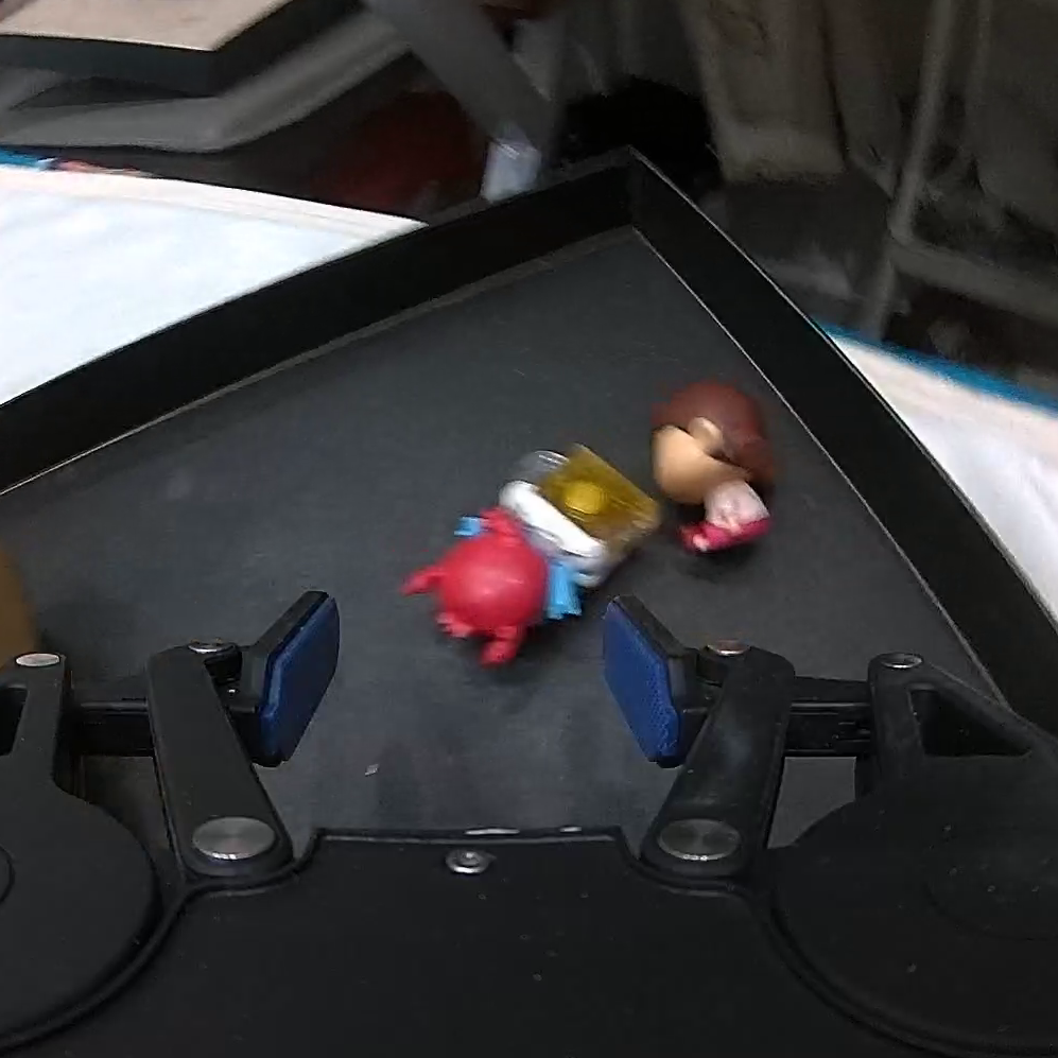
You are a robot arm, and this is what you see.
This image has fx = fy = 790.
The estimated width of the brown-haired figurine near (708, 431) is 3.1 centimetres.
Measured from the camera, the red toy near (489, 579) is 18.4 centimetres away.
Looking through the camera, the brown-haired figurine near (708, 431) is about 18.8 centimetres away.
